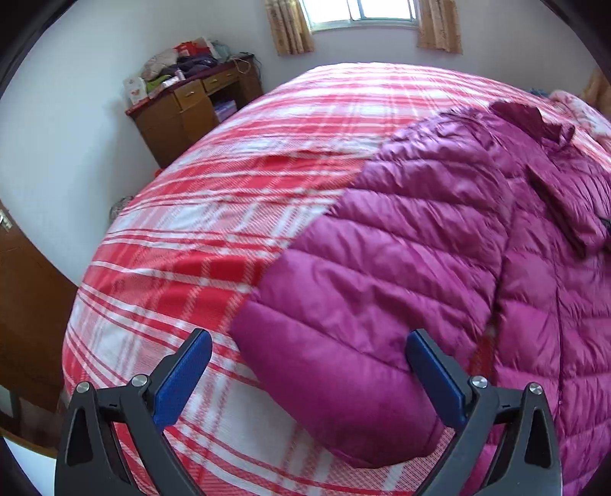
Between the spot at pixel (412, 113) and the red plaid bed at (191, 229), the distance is 41 cm.
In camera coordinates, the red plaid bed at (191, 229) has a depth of 22 cm.
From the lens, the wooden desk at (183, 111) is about 122 cm away.
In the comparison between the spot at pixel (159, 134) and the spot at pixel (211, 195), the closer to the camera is the spot at pixel (211, 195).
